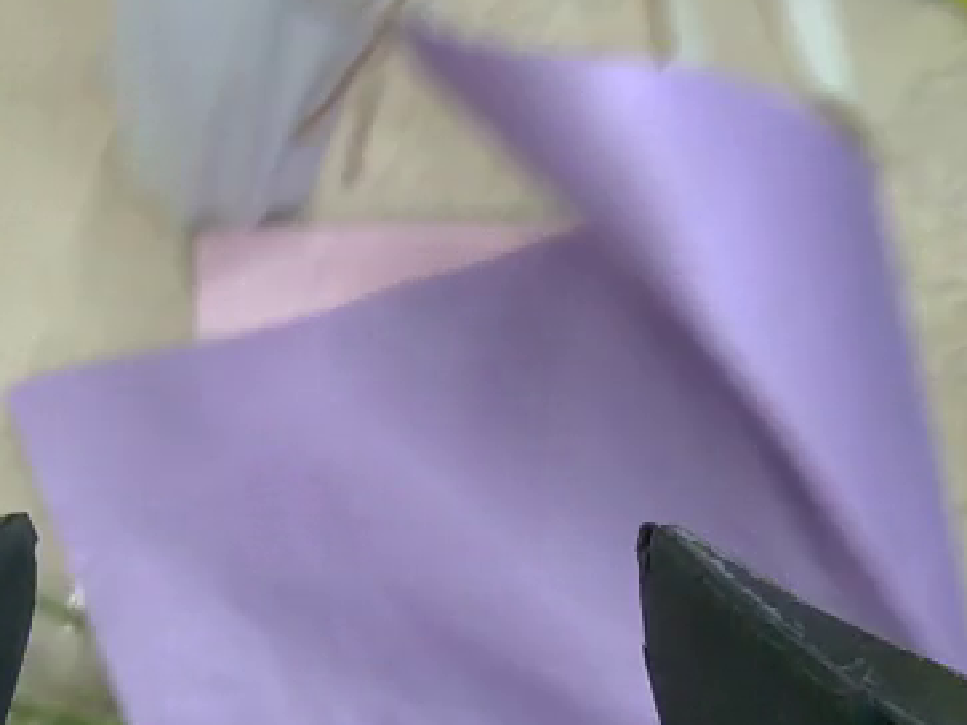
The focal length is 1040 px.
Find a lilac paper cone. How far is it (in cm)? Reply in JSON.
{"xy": [347, 526], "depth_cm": 38.6}
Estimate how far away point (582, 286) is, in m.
0.432
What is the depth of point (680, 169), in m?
0.273
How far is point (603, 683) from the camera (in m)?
0.394
